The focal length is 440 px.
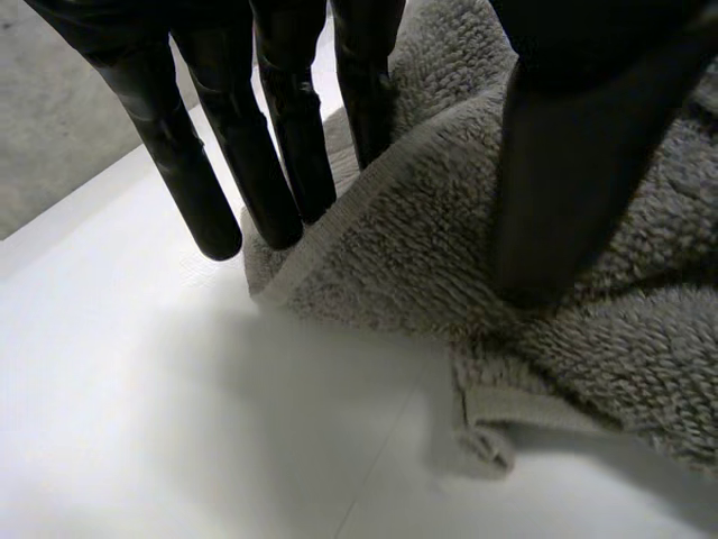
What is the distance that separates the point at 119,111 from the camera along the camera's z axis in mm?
562

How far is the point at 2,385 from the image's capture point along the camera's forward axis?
0.264 meters

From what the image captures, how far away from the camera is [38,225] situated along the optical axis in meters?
0.469

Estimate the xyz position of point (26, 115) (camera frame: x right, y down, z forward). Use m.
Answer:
(-0.374, -0.177, 0.488)

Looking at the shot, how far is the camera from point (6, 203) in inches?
18.99

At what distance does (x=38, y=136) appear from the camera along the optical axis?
0.499 meters

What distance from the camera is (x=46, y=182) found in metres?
0.509

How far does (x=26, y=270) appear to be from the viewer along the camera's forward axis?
0.385m

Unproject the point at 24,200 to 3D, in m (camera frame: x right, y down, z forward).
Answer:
(-0.381, -0.083, 0.495)

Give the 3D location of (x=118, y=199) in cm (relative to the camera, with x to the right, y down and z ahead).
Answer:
(-24.4, -7.5, 44.2)

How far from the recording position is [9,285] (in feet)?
1.217

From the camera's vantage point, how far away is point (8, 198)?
0.484 m
